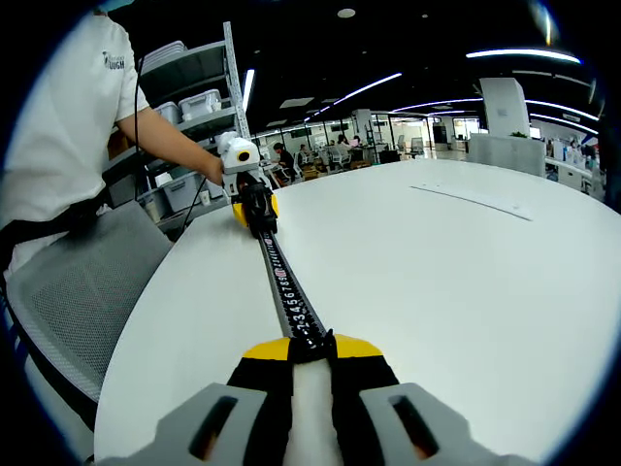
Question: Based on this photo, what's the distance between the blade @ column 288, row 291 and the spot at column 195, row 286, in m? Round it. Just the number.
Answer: 0.14

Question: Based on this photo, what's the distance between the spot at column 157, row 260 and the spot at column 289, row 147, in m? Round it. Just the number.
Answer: 5.68

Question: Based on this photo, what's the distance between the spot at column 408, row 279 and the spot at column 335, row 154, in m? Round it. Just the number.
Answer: 5.54

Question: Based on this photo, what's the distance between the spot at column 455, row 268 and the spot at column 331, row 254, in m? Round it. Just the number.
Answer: 0.14

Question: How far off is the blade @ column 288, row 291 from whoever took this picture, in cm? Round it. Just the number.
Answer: 17

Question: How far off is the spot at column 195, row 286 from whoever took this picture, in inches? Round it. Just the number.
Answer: 9

